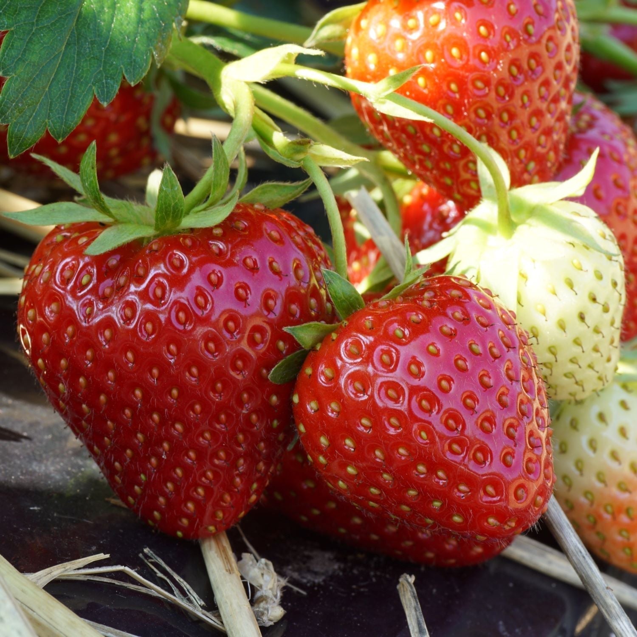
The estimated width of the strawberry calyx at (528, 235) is 2.3 cm.
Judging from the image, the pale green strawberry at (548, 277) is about 3.2 cm long.
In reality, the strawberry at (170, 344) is 3.6 cm wide.
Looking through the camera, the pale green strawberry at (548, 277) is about 15.9 cm away.
